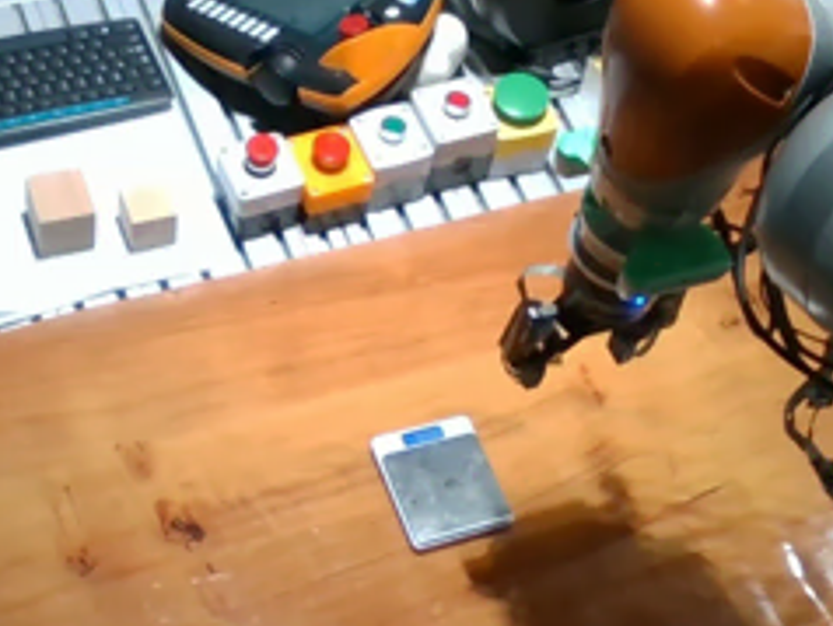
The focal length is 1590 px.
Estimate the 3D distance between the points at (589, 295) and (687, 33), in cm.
28.4
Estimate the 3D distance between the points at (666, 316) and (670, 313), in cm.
0.6
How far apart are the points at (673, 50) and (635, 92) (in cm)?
4.7
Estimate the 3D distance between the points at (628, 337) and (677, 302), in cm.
6.6
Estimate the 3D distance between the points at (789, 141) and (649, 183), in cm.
18.2
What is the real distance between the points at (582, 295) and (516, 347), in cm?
8.2
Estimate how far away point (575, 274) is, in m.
1.212
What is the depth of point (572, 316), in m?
1.243
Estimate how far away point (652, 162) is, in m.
1.040
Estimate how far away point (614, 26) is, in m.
1.003
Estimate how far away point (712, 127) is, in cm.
99.1
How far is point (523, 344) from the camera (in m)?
1.254
